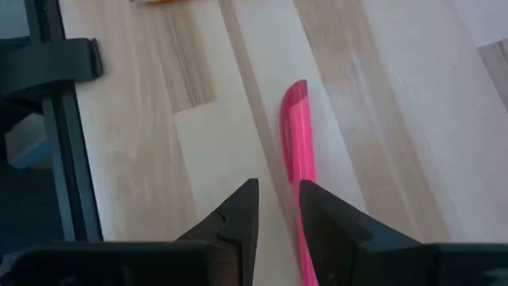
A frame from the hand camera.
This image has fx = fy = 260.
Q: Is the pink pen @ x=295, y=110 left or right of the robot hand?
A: Right.
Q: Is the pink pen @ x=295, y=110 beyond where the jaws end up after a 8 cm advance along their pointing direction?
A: No.
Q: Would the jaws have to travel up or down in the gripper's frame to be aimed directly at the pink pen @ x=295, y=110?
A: Up.
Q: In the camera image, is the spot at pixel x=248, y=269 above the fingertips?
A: No.
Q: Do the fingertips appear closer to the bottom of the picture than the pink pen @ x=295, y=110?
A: Yes.
